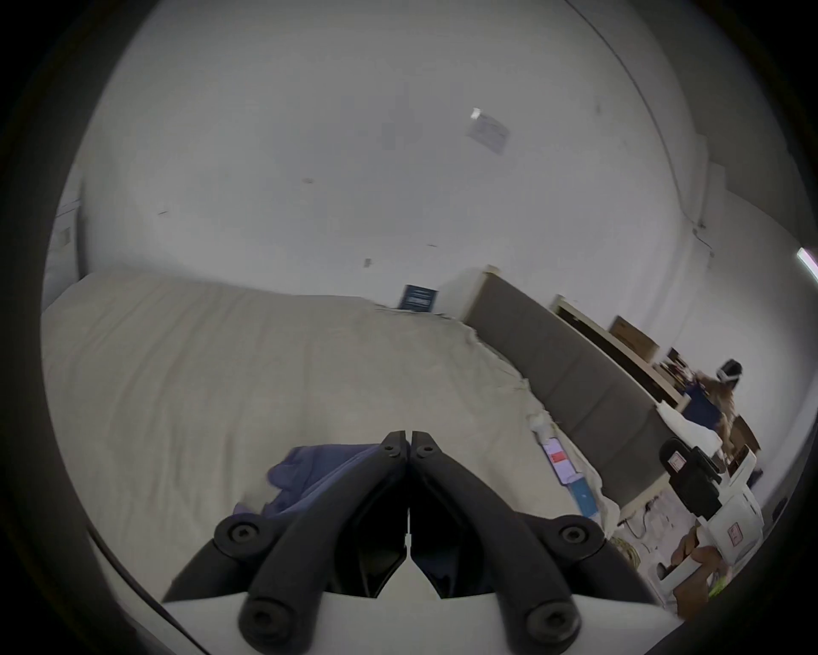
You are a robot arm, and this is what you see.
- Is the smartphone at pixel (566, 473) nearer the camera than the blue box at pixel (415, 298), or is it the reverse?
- The smartphone
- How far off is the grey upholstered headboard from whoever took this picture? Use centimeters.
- 71.3 centimetres
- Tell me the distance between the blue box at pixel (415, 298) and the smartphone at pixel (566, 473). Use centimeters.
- 99.2 centimetres
